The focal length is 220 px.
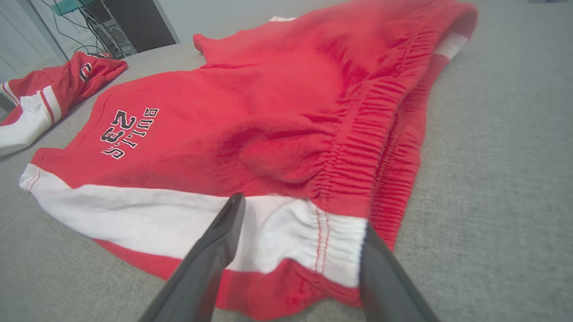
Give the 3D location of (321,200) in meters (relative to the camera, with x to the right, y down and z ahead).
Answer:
(0.013, 0.015, 0.083)

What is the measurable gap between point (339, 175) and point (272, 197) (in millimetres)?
34

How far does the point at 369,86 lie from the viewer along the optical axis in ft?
0.339

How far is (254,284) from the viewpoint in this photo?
0.296 feet

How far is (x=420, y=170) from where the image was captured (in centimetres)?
11.1

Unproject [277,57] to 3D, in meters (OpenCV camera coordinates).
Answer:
(-0.008, -0.097, 0.207)

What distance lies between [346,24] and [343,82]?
0.218 feet

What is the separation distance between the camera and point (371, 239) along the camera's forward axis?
7.5 centimetres

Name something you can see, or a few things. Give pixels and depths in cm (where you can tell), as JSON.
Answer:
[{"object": "shorts", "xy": [269, 121]}, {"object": "waistband", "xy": [331, 242], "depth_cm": 7.8}]

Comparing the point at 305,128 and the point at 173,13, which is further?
the point at 173,13

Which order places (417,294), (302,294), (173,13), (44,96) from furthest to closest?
1. (173,13)
2. (44,96)
3. (302,294)
4. (417,294)

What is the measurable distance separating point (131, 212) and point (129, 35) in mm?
1251

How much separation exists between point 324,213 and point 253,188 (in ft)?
0.134

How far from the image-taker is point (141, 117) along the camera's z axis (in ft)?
0.665

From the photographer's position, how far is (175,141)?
0.554 feet

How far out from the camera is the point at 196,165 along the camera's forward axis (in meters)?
0.113

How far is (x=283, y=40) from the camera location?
21.8 centimetres

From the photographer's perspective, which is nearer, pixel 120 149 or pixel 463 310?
pixel 463 310
